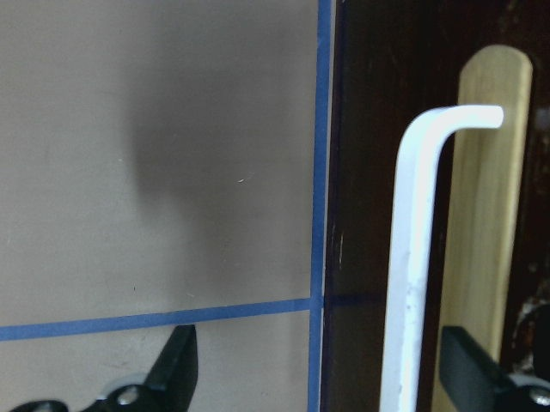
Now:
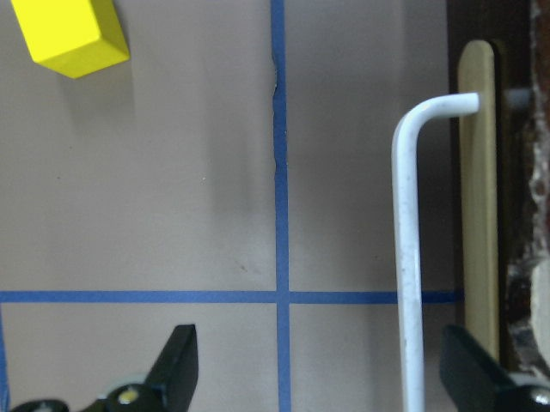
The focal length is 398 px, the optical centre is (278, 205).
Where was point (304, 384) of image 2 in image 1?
out of view
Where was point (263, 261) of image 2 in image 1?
out of view
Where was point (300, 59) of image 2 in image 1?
out of view
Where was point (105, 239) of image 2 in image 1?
out of view
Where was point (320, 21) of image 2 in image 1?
out of view
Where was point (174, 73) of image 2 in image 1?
out of view
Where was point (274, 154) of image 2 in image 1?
out of view
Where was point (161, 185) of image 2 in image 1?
out of view
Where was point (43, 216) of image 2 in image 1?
out of view
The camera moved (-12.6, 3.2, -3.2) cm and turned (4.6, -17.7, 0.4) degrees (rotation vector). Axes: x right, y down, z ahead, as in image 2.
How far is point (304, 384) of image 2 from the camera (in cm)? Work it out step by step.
Match in image 1: out of view, so can't triangulate
Depth by eye: about 32.6 cm
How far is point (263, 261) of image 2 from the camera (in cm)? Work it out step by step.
Match in image 1: out of view, so can't triangulate
Depth by eye: about 31.9 cm
